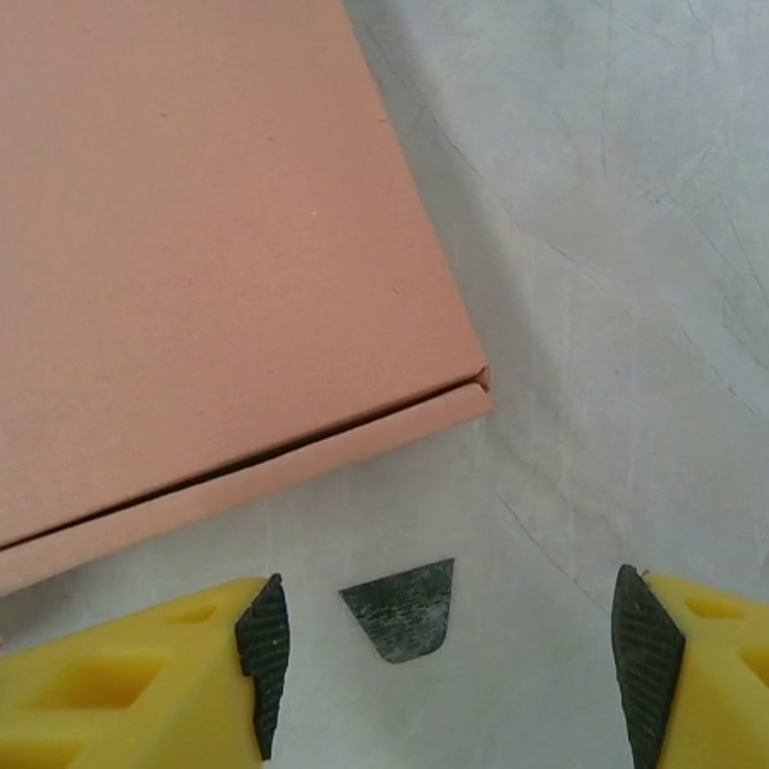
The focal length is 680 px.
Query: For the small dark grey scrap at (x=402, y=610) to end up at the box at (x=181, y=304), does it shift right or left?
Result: left
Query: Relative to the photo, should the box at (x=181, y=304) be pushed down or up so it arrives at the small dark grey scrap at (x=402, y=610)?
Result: down
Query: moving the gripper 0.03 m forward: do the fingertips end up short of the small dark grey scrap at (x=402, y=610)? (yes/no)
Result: Yes.
